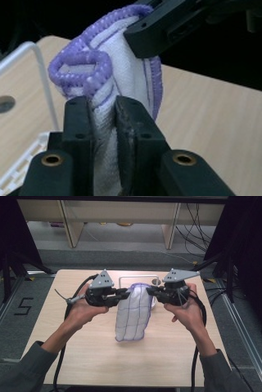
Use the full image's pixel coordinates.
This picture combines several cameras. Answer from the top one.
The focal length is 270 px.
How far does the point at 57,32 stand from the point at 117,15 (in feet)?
4.393

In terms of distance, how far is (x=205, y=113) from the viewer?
47.1 centimetres

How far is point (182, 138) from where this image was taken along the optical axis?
0.430 m

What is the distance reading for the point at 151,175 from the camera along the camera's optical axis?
0.069m

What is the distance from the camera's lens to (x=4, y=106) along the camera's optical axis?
1.505 feet

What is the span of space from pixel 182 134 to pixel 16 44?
4.085ft

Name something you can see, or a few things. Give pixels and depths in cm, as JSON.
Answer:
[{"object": "cloth", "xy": [108, 93], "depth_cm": 10.2}]

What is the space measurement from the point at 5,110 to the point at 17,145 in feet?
0.300

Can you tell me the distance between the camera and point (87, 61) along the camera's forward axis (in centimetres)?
11.8

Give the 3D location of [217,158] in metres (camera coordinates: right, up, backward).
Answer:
(0.120, -0.087, -0.406)

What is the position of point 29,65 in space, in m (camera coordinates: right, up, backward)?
(-0.222, 0.073, -0.554)

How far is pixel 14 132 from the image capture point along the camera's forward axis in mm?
416

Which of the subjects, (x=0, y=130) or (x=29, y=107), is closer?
(x=0, y=130)

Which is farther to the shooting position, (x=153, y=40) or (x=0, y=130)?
(x=0, y=130)

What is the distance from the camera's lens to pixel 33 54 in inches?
21.68

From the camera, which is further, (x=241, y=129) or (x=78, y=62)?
(x=241, y=129)

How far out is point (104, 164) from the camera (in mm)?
94

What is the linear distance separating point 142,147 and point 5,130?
0.411 m
